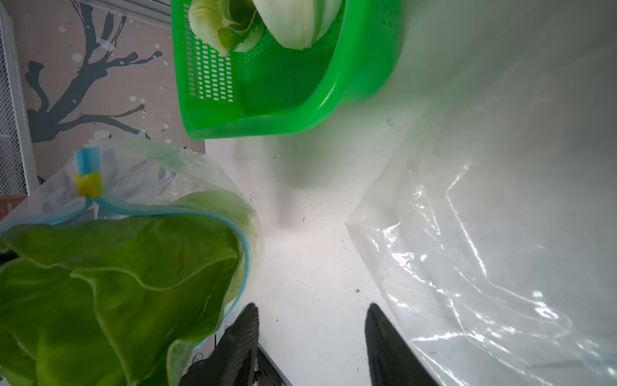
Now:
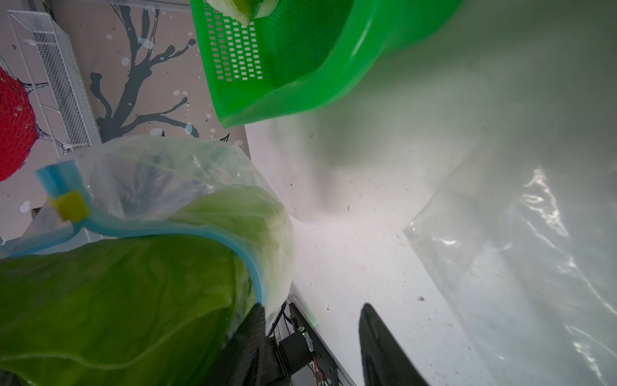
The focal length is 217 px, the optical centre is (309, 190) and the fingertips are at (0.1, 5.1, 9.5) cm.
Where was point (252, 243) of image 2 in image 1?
[243, 227]
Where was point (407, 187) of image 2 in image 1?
[350, 201]
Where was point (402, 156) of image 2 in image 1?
[347, 178]
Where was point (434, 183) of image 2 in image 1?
[363, 194]
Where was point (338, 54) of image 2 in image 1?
[313, 103]
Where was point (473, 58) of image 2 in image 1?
[404, 114]
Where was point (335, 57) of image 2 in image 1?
[311, 104]
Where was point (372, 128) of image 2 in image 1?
[327, 156]
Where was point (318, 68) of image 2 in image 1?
[299, 108]
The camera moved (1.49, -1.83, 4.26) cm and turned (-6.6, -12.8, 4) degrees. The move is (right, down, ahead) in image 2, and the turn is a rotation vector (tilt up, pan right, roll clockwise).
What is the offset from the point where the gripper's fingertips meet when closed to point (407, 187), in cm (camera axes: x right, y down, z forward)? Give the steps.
Same point in image 1: (350, 201)
Lens distortion: small, but non-square pixels can throw off triangulation
Depth by eye ≈ 17.8 cm
Right of the camera = (x − centre x) × depth ÷ focal length = (407 − 309) × 17.8 ÷ 217 = 8.0 cm
Down from the camera = (y − centre y) × depth ÷ focal length = (187 − 190) × 17.8 ÷ 217 = -0.2 cm
Offset = (right, down, depth) − fingertips = (8.0, -0.2, 17.8) − (0.1, 5.1, 9.5) = (7.9, -5.3, 8.3) cm
Is that point where the fingertips would close? no
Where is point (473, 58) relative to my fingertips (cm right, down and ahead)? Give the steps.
Same point in image 1: (404, 114)
Lens distortion: small
Without the rotation = (404, 114) rotated by (6.6, 12.8, -4) degrees = (469, 61)
Shift in x = 469 − 473 = -4 px, too small to triangulate
Depth by eye ≈ 12.1 cm
Right of the camera ≈ 9.2 cm
Down from the camera ≈ -6.9 cm
Offset = (right, down, depth) − fingertips = (9.2, -6.9, 12.1) − (0.1, 5.1, 9.5) = (9.1, -12.0, 2.6) cm
Is that point where the fingertips would close? no
